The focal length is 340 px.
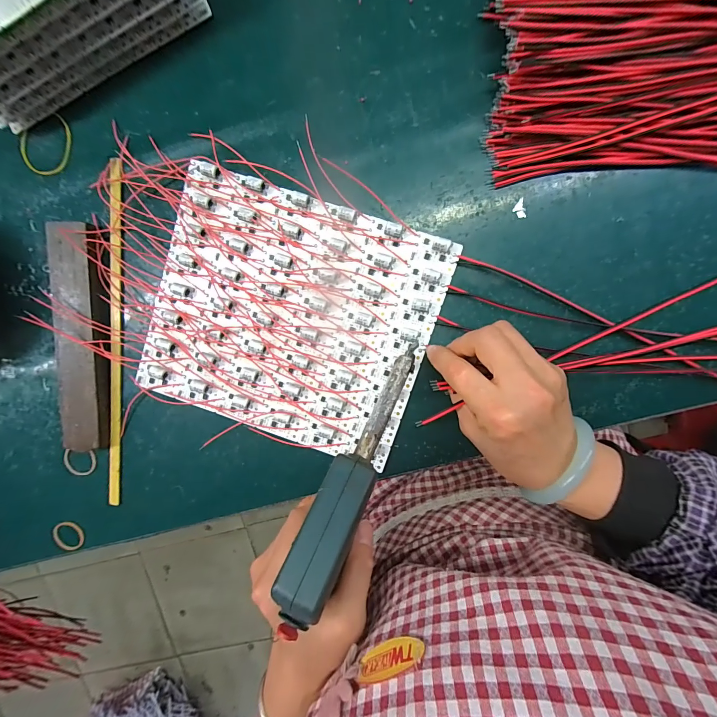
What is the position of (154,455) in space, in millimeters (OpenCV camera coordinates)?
(-195, 93, 322)

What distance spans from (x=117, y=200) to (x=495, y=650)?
16.32 inches

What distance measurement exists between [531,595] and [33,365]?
17.67 inches

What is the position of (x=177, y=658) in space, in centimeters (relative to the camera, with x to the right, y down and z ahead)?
(-66.5, 109.8, 123.1)

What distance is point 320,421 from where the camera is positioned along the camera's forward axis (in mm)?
298

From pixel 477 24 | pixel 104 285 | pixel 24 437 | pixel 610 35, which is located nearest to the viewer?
pixel 610 35

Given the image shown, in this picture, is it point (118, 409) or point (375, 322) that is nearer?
point (375, 322)

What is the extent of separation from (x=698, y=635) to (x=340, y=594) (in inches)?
6.87

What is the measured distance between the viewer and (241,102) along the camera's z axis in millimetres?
282

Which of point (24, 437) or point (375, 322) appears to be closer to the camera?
point (375, 322)

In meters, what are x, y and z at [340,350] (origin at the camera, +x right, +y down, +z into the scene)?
(-0.015, -0.007, 0.292)

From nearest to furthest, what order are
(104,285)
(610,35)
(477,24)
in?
(610,35) < (477,24) < (104,285)

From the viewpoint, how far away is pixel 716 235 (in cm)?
25.6

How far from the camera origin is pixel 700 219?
0.256m

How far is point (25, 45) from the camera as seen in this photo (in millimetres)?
246

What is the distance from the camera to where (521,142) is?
25.7cm

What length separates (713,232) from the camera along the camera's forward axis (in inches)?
10.08

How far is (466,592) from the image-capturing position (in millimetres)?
191

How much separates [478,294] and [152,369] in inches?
11.57

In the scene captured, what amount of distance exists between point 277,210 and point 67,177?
7.78 inches

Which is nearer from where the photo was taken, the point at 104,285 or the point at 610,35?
the point at 610,35

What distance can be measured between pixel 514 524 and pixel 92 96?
52.2cm

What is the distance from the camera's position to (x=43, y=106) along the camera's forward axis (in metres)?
0.291
